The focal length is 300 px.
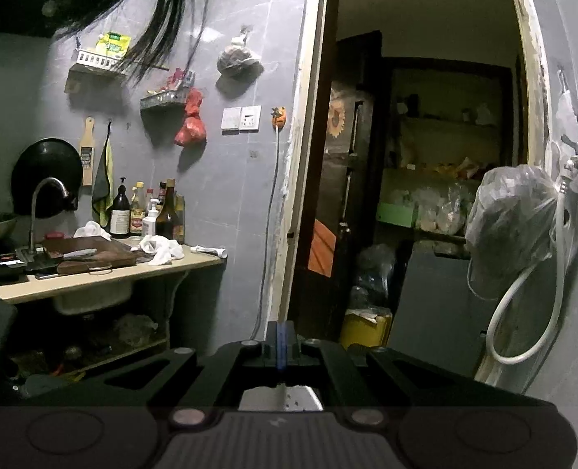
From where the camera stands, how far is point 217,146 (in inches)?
43.79

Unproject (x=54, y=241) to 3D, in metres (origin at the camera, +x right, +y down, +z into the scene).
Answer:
(-0.882, 0.010, 0.906)

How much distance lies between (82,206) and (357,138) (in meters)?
1.441

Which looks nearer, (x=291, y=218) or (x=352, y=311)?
(x=291, y=218)

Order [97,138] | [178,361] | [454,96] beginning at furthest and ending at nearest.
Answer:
[454,96], [97,138], [178,361]

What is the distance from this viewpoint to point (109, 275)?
75.4cm

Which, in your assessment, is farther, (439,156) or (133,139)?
(439,156)

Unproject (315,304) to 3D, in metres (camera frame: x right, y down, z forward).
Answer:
(0.165, 0.429, 1.846)

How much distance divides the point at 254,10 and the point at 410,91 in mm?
1355

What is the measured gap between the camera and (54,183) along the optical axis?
0.829 m

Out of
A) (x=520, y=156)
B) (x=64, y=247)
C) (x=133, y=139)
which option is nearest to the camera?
(x=64, y=247)

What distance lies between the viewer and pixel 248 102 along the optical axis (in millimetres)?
1026

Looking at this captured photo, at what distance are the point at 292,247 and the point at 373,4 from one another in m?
1.816

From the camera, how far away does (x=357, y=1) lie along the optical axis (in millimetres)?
1607

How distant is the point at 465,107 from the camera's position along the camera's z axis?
1.688m

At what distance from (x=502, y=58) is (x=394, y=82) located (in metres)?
0.848

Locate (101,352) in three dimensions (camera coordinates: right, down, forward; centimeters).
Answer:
(-69.5, 42.9, 91.6)

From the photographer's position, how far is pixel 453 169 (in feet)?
5.762

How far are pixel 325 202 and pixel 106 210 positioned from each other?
1194mm

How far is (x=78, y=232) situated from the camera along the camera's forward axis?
41.25 inches

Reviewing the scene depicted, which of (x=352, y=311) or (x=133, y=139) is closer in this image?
(x=133, y=139)

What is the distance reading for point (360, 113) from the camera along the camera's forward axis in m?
1.623

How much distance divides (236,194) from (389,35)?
1709 mm
